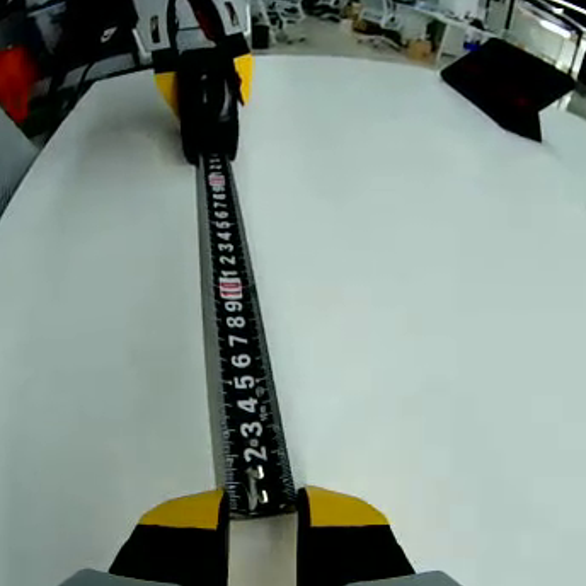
**Question:** need width of the black tape measure at 256,477
Use inches. Digits only.
**Answer:** 1.0

**Question:** distance from camera to the black tape measure at 256,477? Use inches. Digits only.
**Answer:** 4.5

